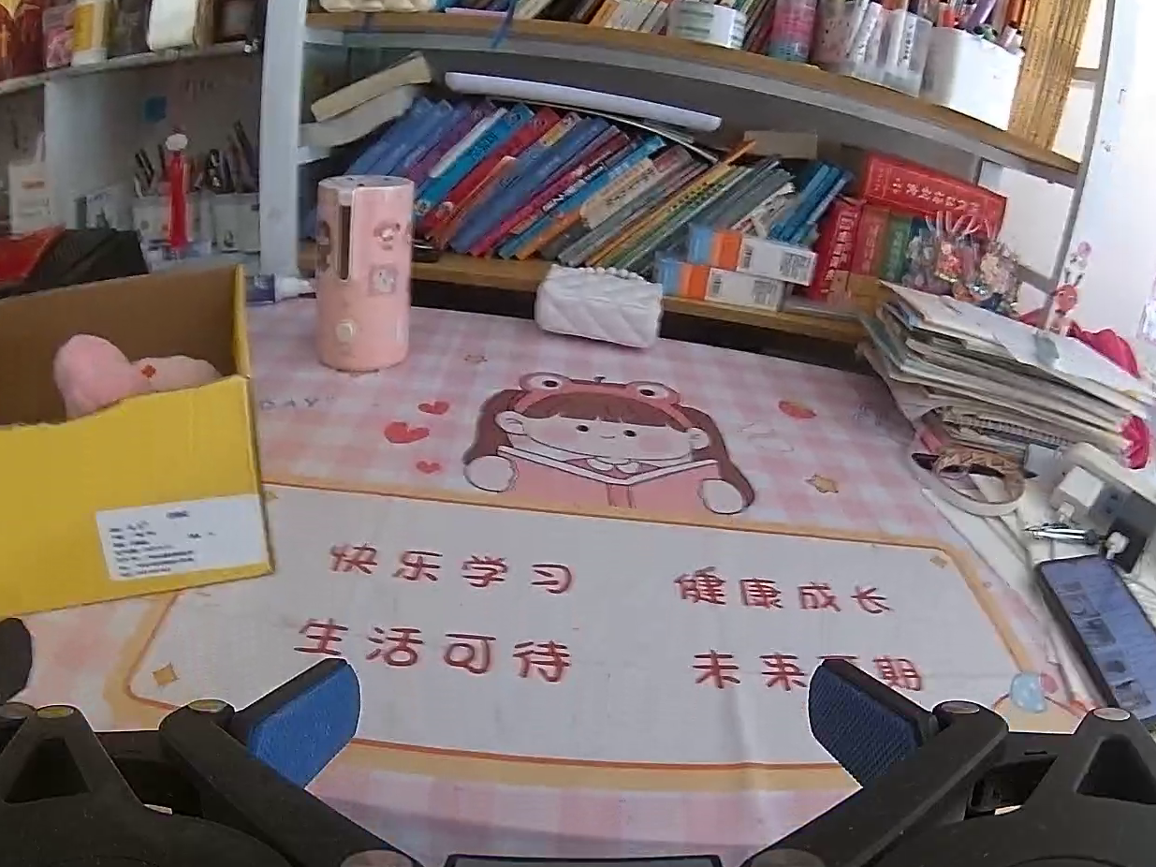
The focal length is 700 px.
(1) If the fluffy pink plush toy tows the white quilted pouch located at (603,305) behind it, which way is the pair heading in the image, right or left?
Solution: left
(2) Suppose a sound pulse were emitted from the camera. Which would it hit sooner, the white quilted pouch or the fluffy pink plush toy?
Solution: the fluffy pink plush toy
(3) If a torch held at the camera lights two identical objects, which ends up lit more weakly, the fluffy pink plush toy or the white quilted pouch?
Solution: the white quilted pouch
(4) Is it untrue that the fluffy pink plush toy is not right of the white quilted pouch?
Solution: no
